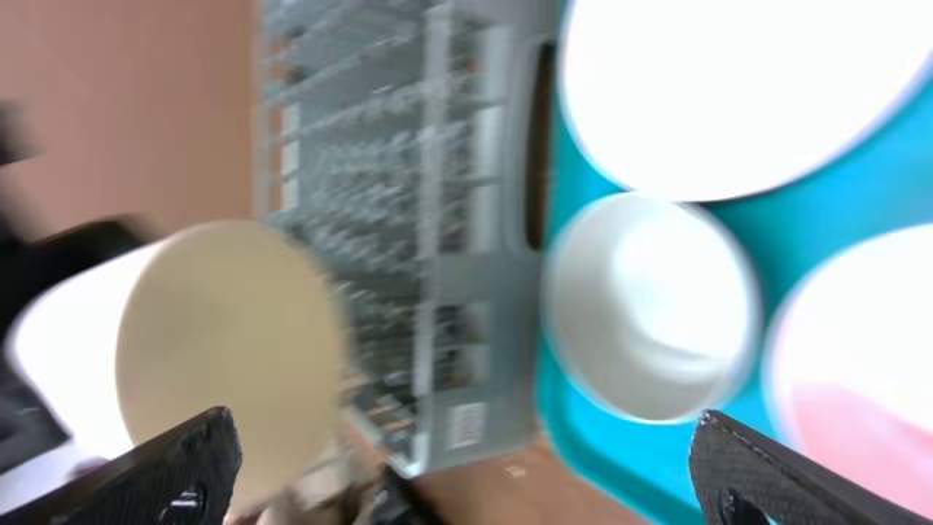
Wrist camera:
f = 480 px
how much the gripper must go left-right, up-down and front-back for touching the teal tray at <863, 197>?
1: left by 174 mm, then up by 11 mm, then forward by 126 mm 2: right by 174 mm, then up by 11 mm, then forward by 126 mm
2
